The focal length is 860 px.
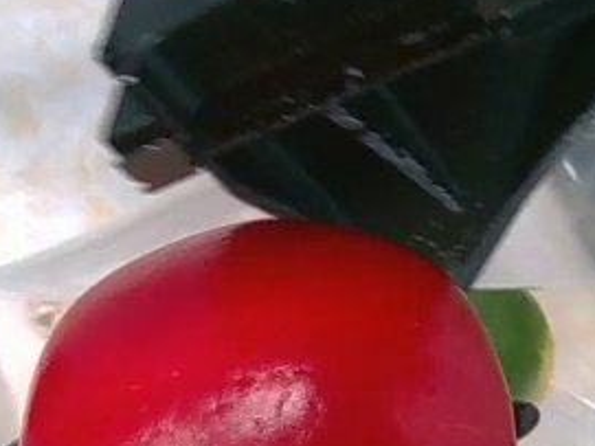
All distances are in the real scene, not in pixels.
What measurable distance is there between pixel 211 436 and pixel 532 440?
315 millimetres

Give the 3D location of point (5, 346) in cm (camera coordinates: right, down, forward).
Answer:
(-12.1, 5.1, 35.3)

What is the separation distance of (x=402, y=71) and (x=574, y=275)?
1.070ft

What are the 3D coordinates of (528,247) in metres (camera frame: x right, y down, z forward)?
(0.109, 0.012, 0.408)

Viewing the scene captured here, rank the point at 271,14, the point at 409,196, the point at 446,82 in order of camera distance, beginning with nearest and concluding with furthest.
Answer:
the point at 271,14 → the point at 446,82 → the point at 409,196

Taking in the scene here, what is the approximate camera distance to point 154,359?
0.103m

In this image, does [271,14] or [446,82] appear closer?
[271,14]

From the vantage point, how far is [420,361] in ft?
0.342

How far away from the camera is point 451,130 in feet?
0.461

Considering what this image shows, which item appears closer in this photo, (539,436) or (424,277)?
(424,277)

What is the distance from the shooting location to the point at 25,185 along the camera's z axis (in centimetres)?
37.7

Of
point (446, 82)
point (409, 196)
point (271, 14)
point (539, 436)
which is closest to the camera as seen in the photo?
point (271, 14)

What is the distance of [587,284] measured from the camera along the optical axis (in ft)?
1.344

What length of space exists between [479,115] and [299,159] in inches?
1.20

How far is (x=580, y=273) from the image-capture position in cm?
41.0

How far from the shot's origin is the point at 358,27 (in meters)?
0.100

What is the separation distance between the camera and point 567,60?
0.126 meters

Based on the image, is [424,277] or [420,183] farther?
[420,183]

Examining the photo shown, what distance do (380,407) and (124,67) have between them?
0.050 metres

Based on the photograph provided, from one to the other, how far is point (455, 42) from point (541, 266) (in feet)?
1.057

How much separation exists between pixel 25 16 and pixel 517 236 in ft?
0.816

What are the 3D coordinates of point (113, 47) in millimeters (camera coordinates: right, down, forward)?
(-22, -21, 106)

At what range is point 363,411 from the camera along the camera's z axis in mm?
99
